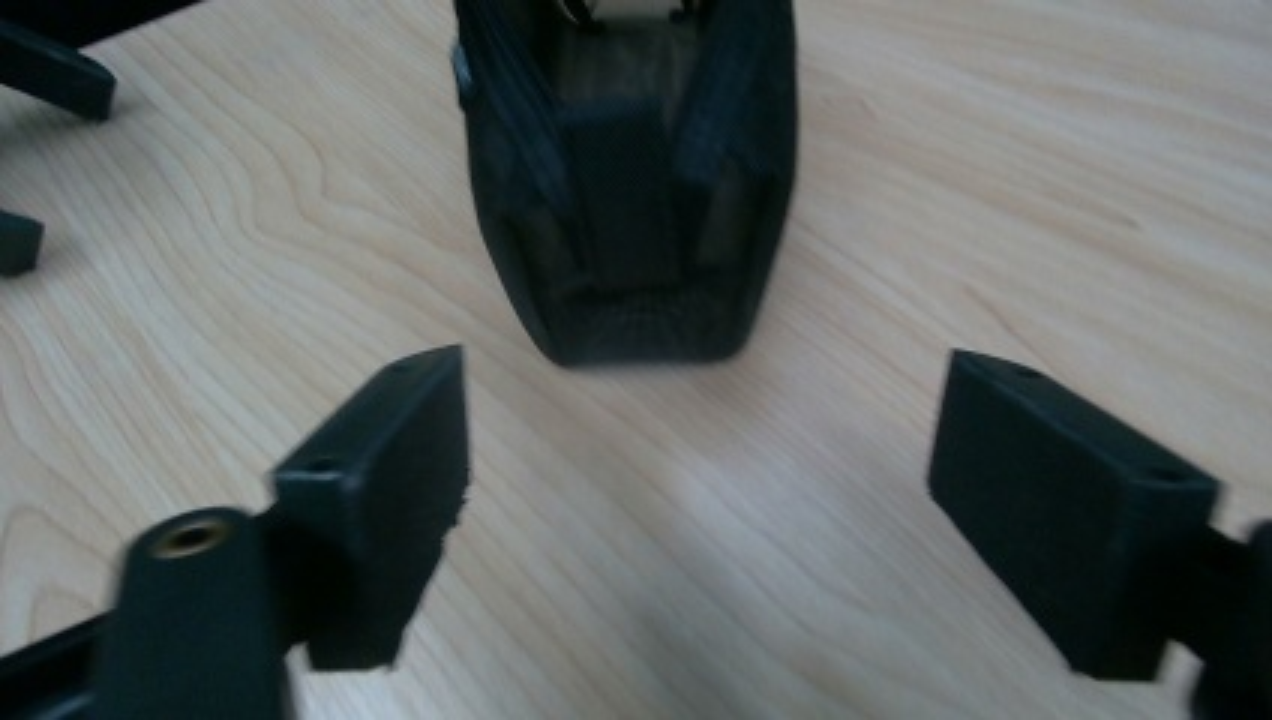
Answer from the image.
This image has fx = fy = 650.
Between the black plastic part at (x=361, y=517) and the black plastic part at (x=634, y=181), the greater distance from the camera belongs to the black plastic part at (x=634, y=181).
